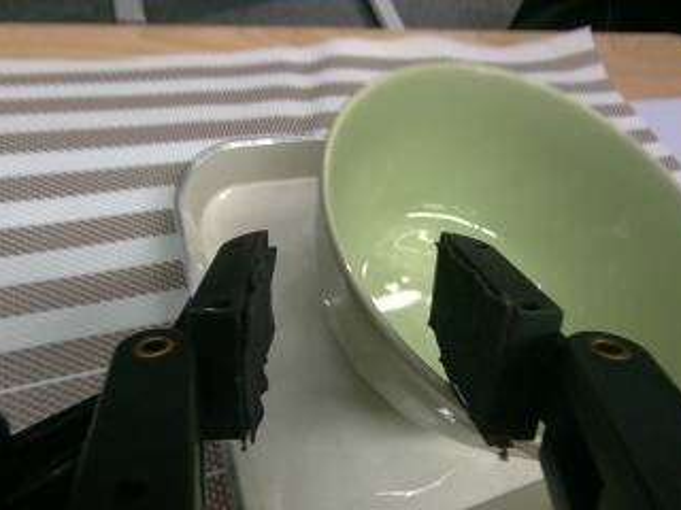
Measured point to point, the white square plate seen at (252, 202) and the striped placemat seen at (20, 160) are 3.5 inches apart.
From where the picture was taken, the pale green bowl seen at (543, 213) is about 6.8 inches away.
Measured from the camera, the striped placemat seen at (20, 160) sits behind the spot at pixel (254, 262) by 2.9 inches.
Along the viewing axis, the spot at pixel (224, 457) lies beyond the spot at pixel (350, 309) by 1.1 inches.
Compared with the spot at pixel (216, 426), the white square plate seen at (252, 202) is farther from the lens by 4.0 inches.
In this image, the depth of the spot at pixel (175, 398) is roughly 2.4 inches.
Between the spot at pixel (307, 251) and the spot at pixel (394, 464), the nearer to the camera turns out to be the spot at pixel (394, 464).
